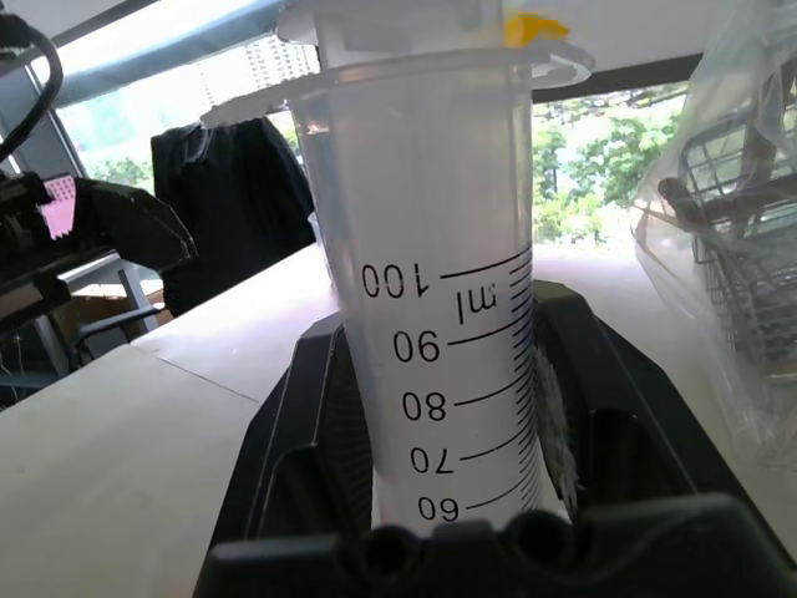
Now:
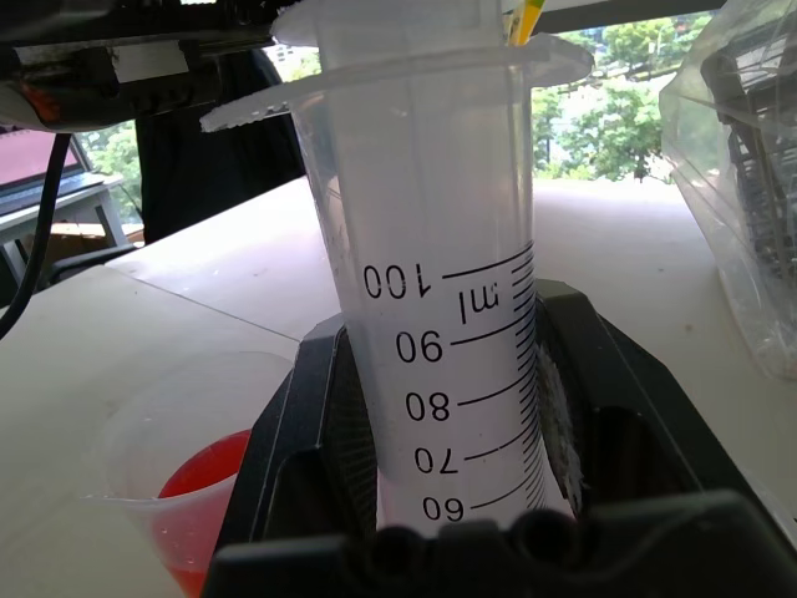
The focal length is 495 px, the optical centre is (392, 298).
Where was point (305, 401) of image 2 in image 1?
on the gripper
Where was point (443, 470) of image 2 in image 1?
moved
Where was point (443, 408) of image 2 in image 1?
moved
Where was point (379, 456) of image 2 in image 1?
on the gripper
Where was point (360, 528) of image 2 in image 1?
on the gripper
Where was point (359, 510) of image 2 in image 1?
on the gripper
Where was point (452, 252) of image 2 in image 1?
moved
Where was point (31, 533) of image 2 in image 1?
out of view
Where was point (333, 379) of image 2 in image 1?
on the gripper
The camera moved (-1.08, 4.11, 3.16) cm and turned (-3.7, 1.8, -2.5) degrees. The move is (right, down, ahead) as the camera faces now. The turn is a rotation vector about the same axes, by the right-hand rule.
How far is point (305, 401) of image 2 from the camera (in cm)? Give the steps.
In image 1: it moves with the camera, so can't triangulate
Depth ~ 7.0 cm
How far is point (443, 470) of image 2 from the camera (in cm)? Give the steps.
In image 1: it moved, so can't triangulate
Depth ~ 8.4 cm
